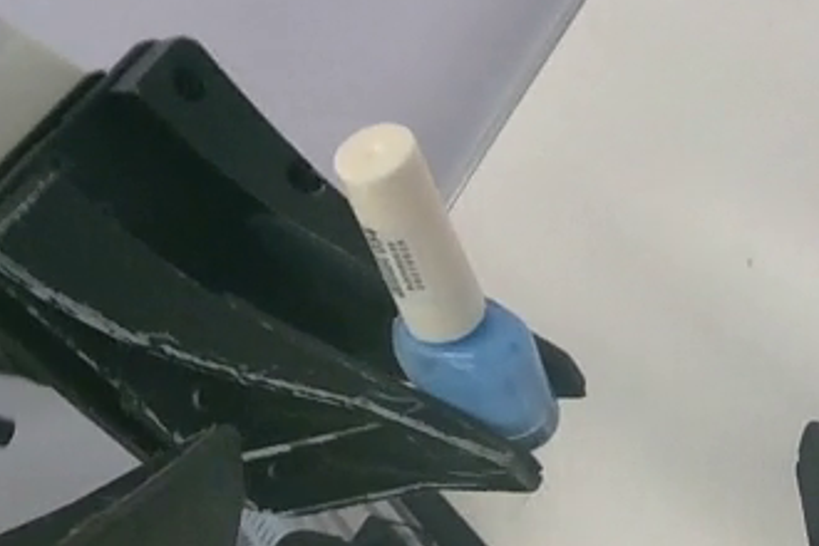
Ignoring sideways offset, the tall cream-white cylindrical cap at (380,167) is ahead of the fingertips along the approach axis by 4.2 centimeters.
I need to move sideways to line up with the tall cream-white cylindrical cap at (380,167), and the move is 2.3 centimeters to the left.
The small blue bottle at (462,348) lies to the gripper's left.
